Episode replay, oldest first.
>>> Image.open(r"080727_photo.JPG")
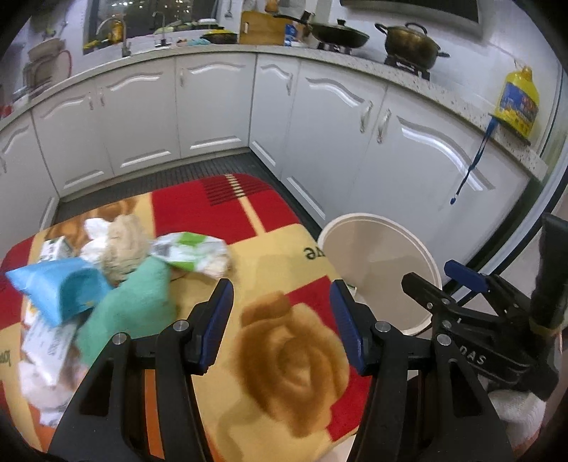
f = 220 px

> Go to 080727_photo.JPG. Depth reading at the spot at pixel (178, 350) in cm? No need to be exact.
6 centimeters
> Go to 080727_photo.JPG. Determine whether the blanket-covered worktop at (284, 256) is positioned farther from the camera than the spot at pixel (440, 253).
Nope
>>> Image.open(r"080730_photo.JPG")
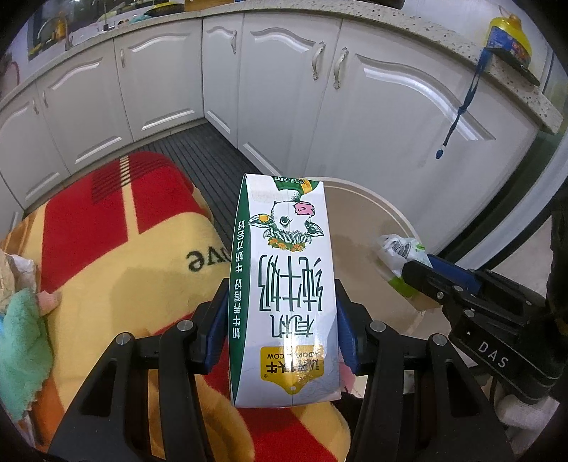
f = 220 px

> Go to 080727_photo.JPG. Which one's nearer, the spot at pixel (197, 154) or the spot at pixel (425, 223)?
The spot at pixel (425, 223)
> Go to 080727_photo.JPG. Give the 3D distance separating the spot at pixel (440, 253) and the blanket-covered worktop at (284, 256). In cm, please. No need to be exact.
47 centimeters
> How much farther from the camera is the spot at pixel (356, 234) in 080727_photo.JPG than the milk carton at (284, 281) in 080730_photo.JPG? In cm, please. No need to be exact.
37 centimeters
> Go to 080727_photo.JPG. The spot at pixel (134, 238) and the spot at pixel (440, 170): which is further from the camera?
The spot at pixel (440, 170)
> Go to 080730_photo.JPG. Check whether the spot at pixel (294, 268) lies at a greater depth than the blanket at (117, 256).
Nope
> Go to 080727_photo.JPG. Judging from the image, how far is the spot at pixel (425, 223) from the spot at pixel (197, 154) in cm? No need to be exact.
128 centimeters
